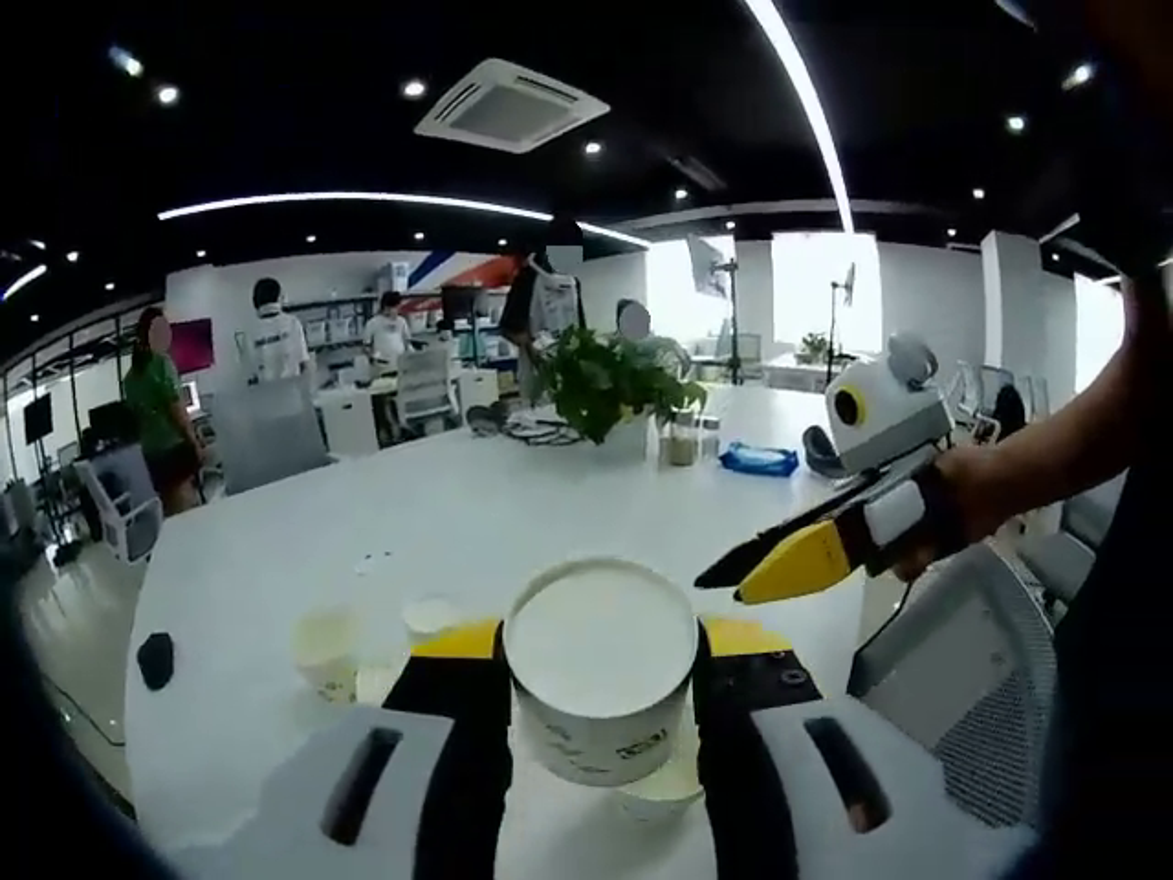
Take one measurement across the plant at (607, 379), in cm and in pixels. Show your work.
Physical size ≈ 27.4 cm
Opposite edges: (556, 405), (662, 352)
Size in pixels = √((662 − 556)² + (405 − 352)²) = 119 px
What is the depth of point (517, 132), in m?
2.084
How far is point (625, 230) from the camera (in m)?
5.689
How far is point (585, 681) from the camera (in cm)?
8.0
